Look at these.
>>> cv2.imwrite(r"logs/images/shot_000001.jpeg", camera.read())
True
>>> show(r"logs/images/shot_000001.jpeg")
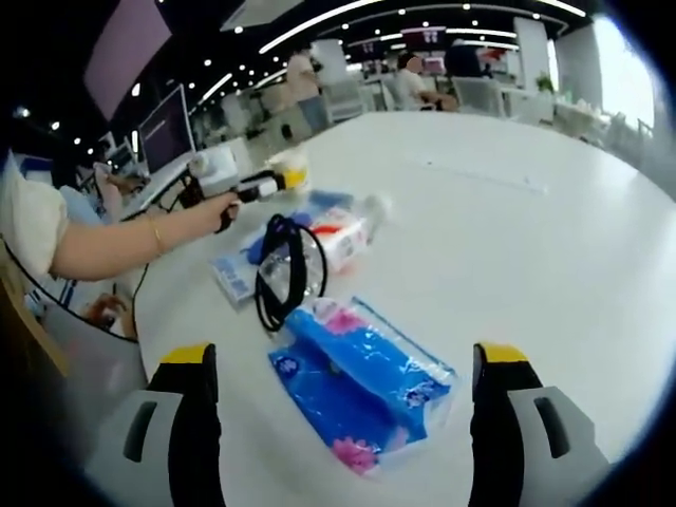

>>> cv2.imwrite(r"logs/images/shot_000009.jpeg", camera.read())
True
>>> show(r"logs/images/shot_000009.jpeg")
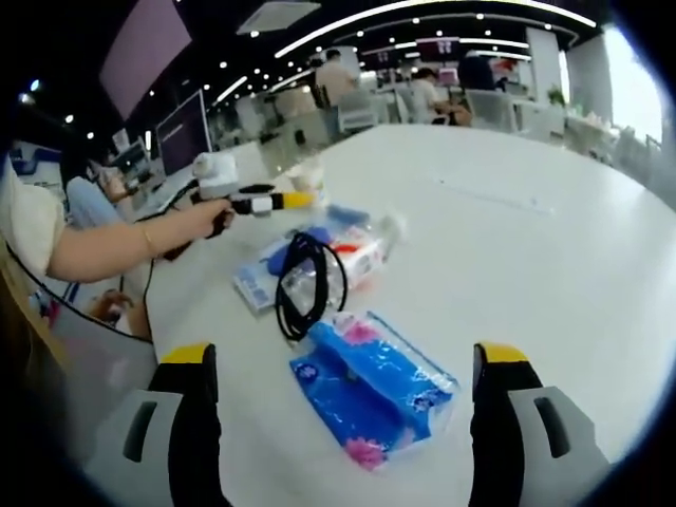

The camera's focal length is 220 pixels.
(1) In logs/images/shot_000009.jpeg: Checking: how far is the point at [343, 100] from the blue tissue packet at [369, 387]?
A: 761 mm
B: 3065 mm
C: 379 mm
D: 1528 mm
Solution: B: 3065 mm
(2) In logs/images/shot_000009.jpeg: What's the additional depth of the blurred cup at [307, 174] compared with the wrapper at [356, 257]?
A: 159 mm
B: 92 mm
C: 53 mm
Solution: A: 159 mm
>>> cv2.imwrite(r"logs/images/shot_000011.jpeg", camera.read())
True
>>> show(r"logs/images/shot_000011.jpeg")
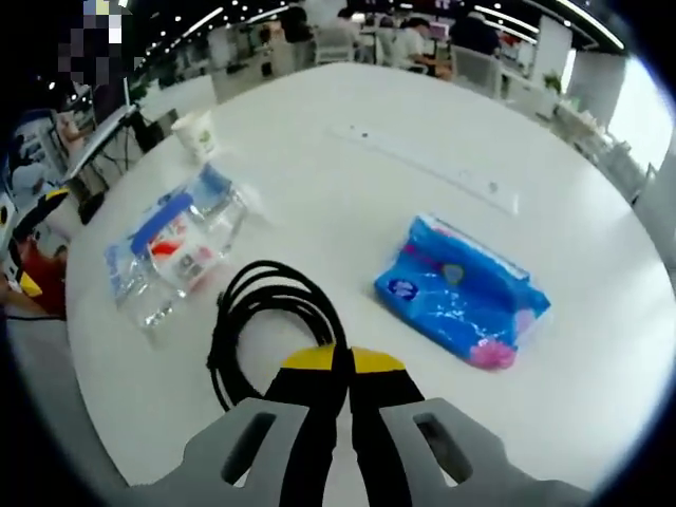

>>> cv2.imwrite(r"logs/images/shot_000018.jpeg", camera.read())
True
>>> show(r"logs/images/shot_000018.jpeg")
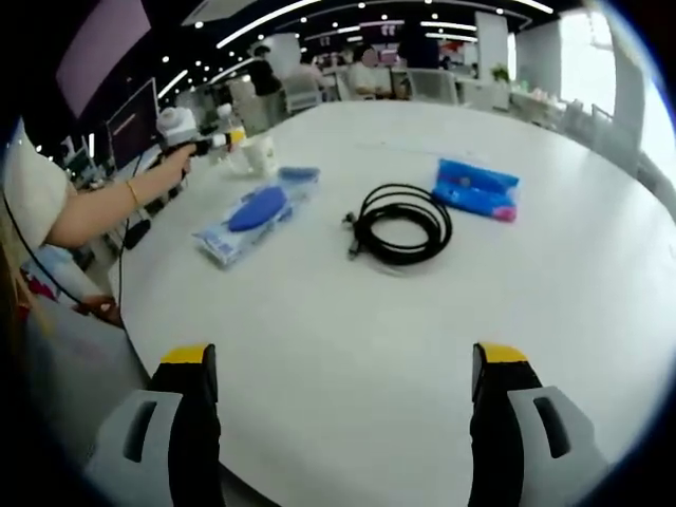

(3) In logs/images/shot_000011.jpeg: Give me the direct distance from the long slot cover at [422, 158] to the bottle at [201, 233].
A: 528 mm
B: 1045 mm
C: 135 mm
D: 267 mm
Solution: D: 267 mm
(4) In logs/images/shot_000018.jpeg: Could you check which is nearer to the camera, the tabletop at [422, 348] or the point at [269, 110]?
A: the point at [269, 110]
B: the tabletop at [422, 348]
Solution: B: the tabletop at [422, 348]
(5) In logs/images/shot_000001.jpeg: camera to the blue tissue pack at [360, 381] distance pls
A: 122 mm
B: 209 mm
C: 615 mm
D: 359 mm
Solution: A: 122 mm
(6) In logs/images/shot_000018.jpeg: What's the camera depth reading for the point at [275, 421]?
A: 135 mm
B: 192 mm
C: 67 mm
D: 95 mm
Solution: A: 135 mm
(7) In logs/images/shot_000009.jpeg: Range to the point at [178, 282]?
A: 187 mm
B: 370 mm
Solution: B: 370 mm
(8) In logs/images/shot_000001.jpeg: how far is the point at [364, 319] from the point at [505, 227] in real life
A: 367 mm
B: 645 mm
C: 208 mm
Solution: C: 208 mm
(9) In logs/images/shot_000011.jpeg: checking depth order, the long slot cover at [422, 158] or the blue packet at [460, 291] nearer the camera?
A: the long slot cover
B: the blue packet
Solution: B: the blue packet
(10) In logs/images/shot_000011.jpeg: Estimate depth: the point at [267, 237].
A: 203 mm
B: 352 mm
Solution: A: 203 mm
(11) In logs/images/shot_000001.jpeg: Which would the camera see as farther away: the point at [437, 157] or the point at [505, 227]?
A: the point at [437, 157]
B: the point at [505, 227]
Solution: A: the point at [437, 157]
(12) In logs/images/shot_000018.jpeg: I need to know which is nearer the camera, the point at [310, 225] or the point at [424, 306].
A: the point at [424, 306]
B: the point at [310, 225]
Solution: A: the point at [424, 306]
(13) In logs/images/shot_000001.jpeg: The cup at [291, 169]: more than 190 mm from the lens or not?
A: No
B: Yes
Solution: B: Yes
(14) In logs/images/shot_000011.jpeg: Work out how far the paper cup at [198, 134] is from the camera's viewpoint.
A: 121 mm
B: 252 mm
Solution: B: 252 mm
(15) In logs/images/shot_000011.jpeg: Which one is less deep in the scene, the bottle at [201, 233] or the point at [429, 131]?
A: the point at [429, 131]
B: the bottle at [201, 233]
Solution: B: the bottle at [201, 233]
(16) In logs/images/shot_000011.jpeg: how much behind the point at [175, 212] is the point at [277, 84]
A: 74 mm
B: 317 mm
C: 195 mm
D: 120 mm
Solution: B: 317 mm
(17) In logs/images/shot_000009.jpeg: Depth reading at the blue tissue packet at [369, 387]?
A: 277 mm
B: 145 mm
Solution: B: 145 mm
